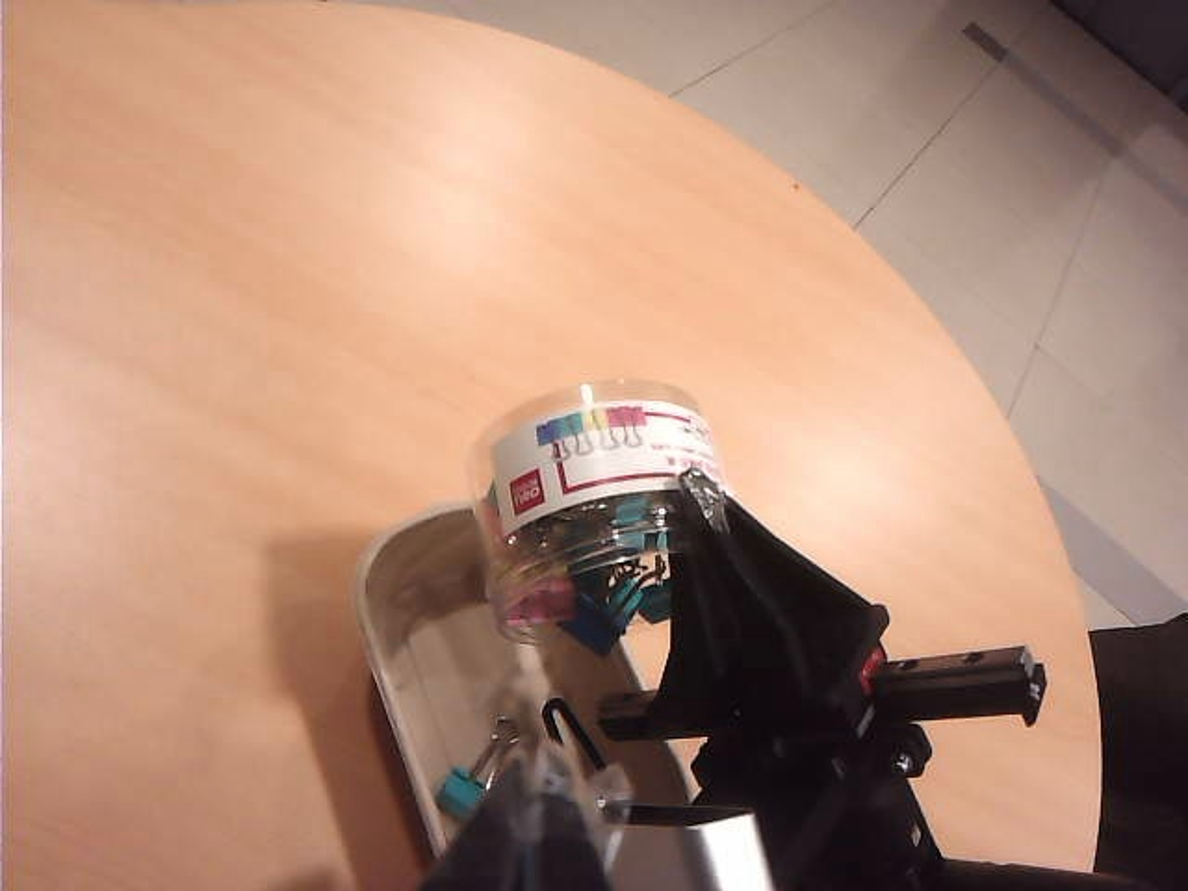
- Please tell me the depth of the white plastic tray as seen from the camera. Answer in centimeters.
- About 39.8 cm
